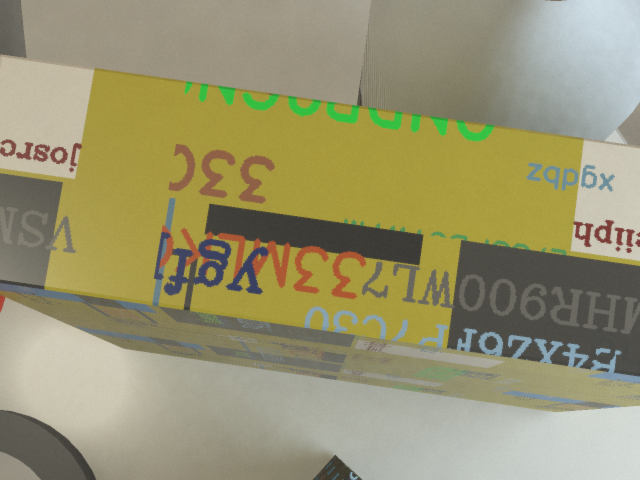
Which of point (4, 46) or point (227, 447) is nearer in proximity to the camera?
point (4, 46)

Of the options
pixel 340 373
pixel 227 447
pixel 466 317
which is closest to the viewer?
pixel 466 317

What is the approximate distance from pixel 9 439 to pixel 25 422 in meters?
0.01

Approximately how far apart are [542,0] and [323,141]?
6.5cm

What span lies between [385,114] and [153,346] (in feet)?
0.79

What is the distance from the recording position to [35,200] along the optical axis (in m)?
0.33

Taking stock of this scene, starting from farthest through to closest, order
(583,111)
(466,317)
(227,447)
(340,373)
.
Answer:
1. (227,447)
2. (340,373)
3. (583,111)
4. (466,317)

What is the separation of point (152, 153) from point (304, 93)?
0.30 meters

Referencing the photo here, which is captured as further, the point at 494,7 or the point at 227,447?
the point at 227,447

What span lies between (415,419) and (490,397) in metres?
0.06

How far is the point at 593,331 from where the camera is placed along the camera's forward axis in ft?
1.06

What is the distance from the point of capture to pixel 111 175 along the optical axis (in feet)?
1.08

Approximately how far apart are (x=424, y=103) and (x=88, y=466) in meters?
0.29

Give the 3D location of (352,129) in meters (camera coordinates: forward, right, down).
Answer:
(0.331, 0.008, -0.028)

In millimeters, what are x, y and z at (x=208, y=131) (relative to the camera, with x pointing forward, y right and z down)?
(331, -28, -27)

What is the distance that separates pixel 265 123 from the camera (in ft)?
1.09

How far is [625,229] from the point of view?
32.8 centimetres

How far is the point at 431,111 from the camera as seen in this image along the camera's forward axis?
38.2 centimetres

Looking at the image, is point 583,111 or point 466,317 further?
point 583,111

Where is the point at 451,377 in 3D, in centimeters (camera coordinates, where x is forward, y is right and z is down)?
(44.8, 4.5, 4.7)

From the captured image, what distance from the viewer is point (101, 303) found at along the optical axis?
1.130 feet

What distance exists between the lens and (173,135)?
331 mm

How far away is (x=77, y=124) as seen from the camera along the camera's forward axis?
13.03 inches
